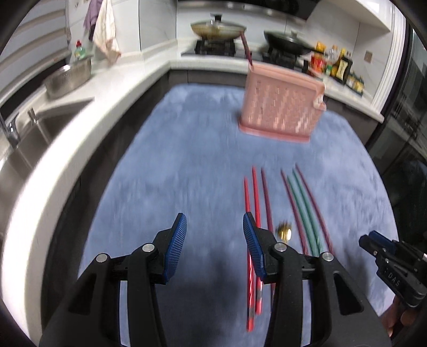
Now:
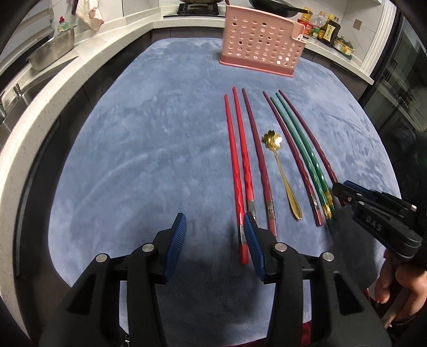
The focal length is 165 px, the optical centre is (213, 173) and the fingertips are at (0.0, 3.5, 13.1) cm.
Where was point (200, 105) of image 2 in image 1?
[221, 190]
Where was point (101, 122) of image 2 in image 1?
[124, 196]
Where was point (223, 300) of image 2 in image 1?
out of view
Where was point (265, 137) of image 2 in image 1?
[279, 230]
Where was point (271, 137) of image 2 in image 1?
[284, 230]
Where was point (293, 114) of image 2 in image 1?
[307, 195]
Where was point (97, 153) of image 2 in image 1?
[123, 232]
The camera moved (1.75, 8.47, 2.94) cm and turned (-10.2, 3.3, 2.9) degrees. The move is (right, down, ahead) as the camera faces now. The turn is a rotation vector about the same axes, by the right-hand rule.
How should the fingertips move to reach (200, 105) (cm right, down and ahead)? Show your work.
Same point in image 1: (221, 190)
Lens distortion: too large to triangulate
Depth: about 23.5 cm
Right of the camera: about -2.1 cm
Down from the camera: about -10.3 cm
From the fingertips = (right, down, depth) - fingertips = (-2.1, -10.3, 23.5) - (0.0, 3.5, 13.1) = (-2.1, -13.8, 10.4) cm
Between the fingers? no
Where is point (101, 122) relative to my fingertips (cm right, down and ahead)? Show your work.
Same point in image 1: (124, 196)
Lens distortion: too large to triangulate
Depth: about 21.0 cm
Right of the camera: about -18.1 cm
Down from the camera: about -8.1 cm
From the fingertips = (right, down, depth) - fingertips = (-18.1, -8.1, 21.0) - (0.0, 3.5, 13.1) = (-18.1, -11.6, 7.9) cm
Between the fingers? no
